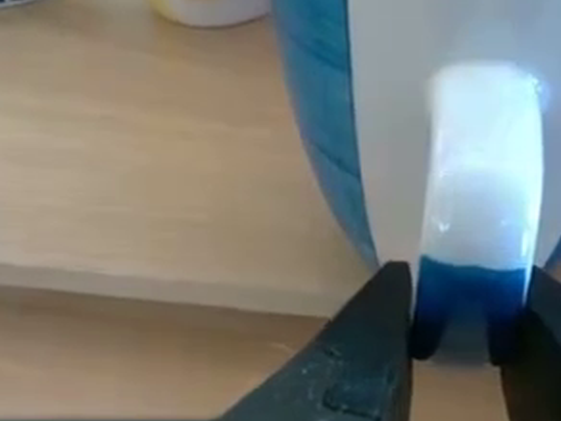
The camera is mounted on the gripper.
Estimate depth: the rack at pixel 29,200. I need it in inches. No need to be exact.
8 inches
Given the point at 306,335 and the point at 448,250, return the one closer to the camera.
the point at 448,250
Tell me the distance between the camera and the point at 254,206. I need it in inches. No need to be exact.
8 inches
